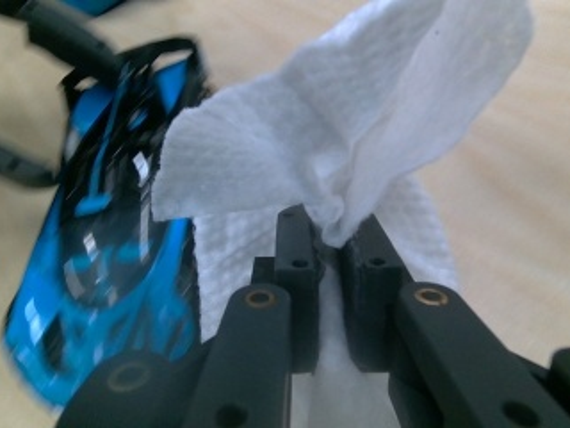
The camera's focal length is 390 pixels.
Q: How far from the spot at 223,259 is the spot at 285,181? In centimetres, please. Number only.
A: 2.6
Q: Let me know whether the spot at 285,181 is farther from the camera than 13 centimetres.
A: no
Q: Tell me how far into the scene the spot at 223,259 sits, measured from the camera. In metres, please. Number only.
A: 0.102
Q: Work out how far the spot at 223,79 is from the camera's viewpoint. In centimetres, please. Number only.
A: 20.0
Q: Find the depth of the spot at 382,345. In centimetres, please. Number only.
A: 7.4
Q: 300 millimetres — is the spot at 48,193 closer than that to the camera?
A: yes
